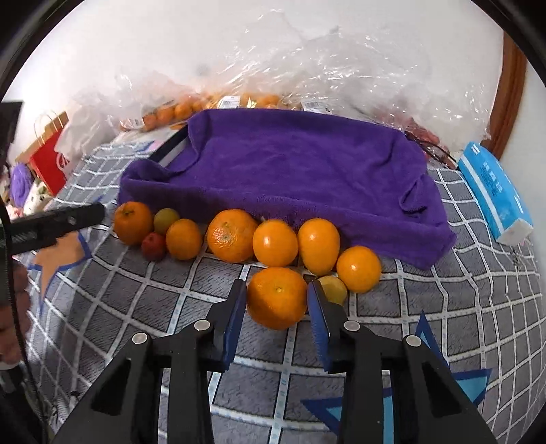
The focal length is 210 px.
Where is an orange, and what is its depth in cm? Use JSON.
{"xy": [276, 297], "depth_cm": 11.5}
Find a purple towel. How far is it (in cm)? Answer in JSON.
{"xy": [290, 164], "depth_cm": 24.2}
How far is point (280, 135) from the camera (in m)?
0.29
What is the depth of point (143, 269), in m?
0.16
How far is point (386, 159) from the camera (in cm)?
24.6
